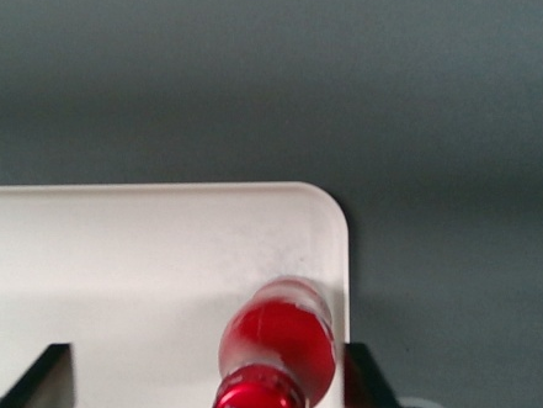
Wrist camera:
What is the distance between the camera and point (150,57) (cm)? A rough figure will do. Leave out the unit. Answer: 34
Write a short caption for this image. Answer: Red bottle on a white tray
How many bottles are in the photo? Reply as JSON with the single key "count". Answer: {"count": 1}
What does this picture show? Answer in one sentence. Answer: A red bottle sits near the rounded corner of a white tray on a dark grey surface, with dark gripper fingers at the bottom edge of the view.
